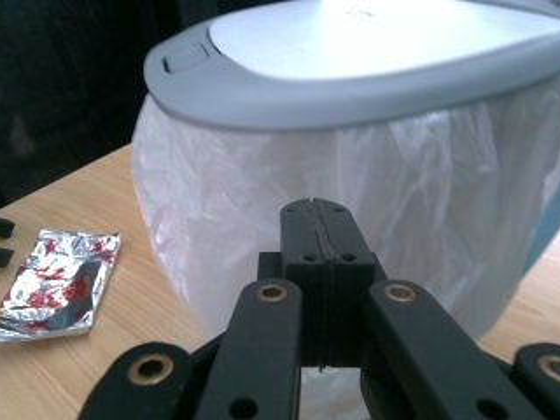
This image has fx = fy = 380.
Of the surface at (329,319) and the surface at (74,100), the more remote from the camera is the surface at (74,100).
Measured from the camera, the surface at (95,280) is 41.4 centimeters away.
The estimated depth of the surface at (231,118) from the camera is 13.7 centimeters.
